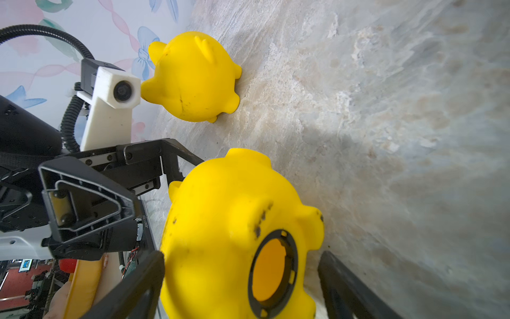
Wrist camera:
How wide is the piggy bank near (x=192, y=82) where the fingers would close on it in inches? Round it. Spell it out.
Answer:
Four inches
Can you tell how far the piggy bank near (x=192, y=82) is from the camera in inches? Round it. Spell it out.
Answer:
Eight inches
